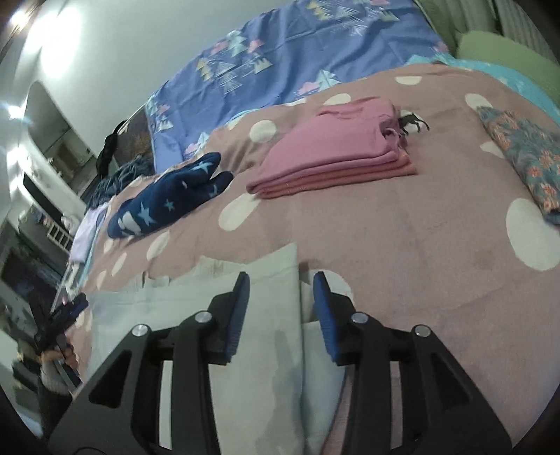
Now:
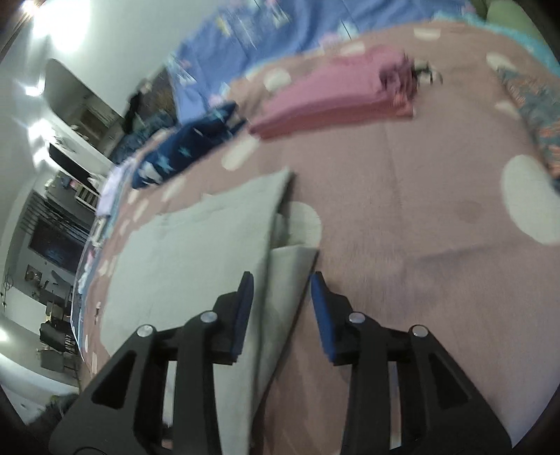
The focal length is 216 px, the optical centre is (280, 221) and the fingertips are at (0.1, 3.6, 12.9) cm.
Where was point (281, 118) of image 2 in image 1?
[284, 176]
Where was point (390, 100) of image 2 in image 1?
[395, 158]
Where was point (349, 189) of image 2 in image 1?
[374, 254]
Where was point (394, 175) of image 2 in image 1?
[415, 236]
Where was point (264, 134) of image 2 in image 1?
[264, 194]
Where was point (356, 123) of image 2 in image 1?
[360, 183]
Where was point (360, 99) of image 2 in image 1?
[367, 158]
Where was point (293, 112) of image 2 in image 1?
[297, 170]
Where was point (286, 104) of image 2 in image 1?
[284, 162]
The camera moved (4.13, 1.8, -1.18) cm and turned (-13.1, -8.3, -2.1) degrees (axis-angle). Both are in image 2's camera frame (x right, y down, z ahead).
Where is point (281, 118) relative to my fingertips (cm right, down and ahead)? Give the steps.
In image 1: (284, 176)
Lens distortion: small
Corrected for the turn = (284, 176) rotated by (13.1, 8.3, 2.1) degrees = (320, 121)
Shift in x = 320 − 281 = 39 px
Pixels from centre = 320 − 280 = 40 px
Depth = (focal length × move right − pixels from centre × move ahead) ÷ shift = (216 × 4.13 − 40 × (-1.18)) ÷ 39 = (892.08 − (-47.2)) ÷ 39 = 939.28 ÷ 39 = 24.1 cm
Right of the camera ≈ 0.1 cm
Down from the camera ≈ -12.6 cm
From the fingertips = (right, down, depth) − fingertips = (0.1, -12.6, 24.1) − (0.1, 3.6, 12.9) = (0.0, -16.2, 11.2) cm
Would closing now pinch that exact spot? no
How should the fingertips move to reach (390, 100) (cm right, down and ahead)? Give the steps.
In image 1: (395, 158)
Lens distortion: large, but it mostly cancels out here
Corrected for the turn = (395, 158) rotated by (13.1, 8.3, 2.1) degrees = (458, 95)
Shift in x = 458 − 390 = 68 px
Pixels from centre = 458 − 280 = 178 px
Depth = (focal length × move right − pixels from centre × move ahead) ÷ shift = (216 × 4.13 − 178 × (-1.18)) ÷ 68 = (892.08 − (-210.04)) ÷ 68 = 1102.12 ÷ 68 = 16.2 cm
Right of the camera ≈ 10.5 cm
Down from the camera ≈ -11.6 cm
From the fingertips = (right, down, depth) − fingertips = (10.5, -11.6, 16.2) − (0.1, 3.6, 12.9) = (10.4, -15.2, 3.3) cm
Would closing now pinch that exact spot? no
